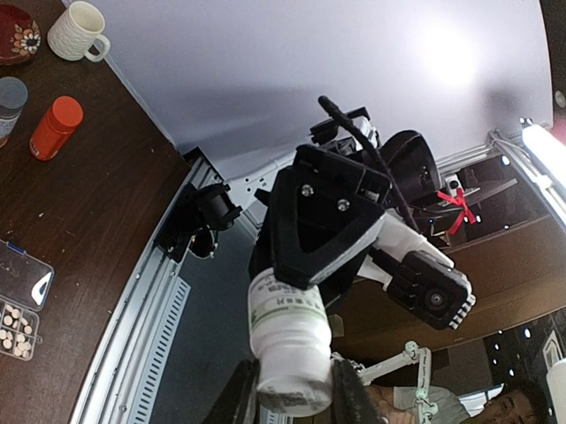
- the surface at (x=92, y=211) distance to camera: 42.5 cm
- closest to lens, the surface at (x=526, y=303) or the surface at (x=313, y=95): the surface at (x=313, y=95)
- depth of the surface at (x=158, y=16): 50.9 cm
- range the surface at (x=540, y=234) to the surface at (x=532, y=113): 260.7 cm
